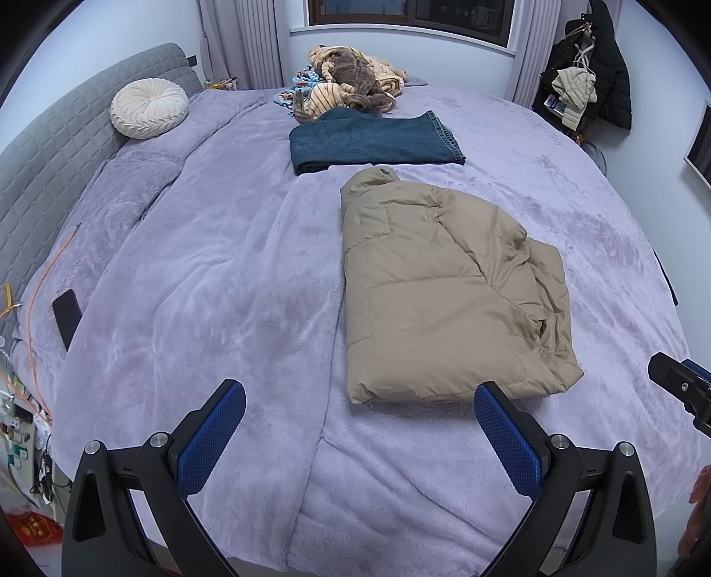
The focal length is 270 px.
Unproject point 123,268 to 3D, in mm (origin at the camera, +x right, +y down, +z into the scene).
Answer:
(-458, -66, 386)

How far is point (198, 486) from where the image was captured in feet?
0.199

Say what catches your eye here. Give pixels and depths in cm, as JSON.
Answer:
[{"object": "folded jeans", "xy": [373, 142], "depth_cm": 59.2}, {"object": "purple bed", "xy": [213, 275], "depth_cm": 39.1}]

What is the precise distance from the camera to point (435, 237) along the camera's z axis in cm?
30.3

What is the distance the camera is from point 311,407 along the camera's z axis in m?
0.305

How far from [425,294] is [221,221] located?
40.4cm

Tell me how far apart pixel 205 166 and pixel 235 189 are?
164 mm

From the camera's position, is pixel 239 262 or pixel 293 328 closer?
pixel 293 328

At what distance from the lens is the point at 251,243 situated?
42.8 cm

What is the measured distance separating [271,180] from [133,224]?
0.410 meters

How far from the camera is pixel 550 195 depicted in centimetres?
54.2

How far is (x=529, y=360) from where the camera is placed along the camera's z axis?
23.4 centimetres

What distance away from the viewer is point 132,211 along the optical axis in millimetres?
526

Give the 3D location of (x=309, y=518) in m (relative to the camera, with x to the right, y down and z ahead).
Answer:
(-0.054, 0.239, 0.230)

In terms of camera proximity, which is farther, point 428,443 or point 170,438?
point 428,443

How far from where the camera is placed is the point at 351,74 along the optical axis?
2.114ft

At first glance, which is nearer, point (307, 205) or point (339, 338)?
point (339, 338)

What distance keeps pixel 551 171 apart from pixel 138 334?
3.611 feet
